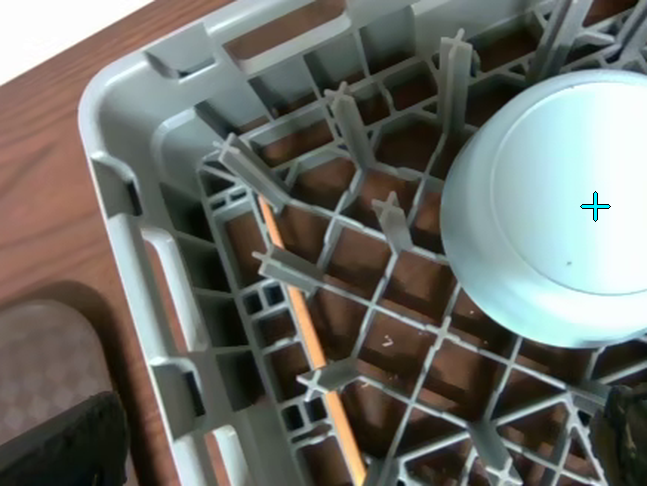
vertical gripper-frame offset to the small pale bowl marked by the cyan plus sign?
15 millimeters up
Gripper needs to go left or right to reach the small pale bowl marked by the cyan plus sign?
Right
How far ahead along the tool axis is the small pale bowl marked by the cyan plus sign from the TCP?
Approx. 95 millimeters
